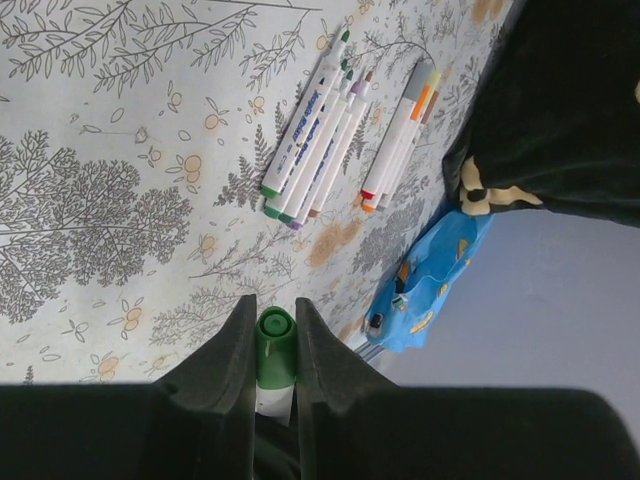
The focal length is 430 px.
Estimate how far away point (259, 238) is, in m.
0.312
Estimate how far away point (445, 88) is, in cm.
42.3
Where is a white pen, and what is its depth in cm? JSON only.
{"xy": [322, 82], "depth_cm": 26.2}
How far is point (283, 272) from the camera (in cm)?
36.4
